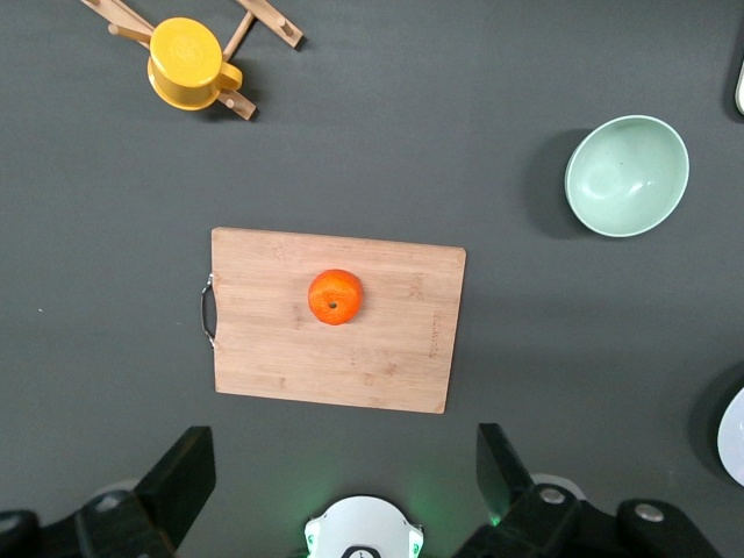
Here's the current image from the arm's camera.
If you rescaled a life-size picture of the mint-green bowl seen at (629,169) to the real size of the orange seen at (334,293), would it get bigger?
No

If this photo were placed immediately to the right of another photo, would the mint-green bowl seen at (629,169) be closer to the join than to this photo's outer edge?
No

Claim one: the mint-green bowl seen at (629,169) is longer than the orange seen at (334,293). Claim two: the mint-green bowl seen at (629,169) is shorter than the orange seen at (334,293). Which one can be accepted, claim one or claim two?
Claim one

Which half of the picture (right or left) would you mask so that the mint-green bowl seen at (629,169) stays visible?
Left

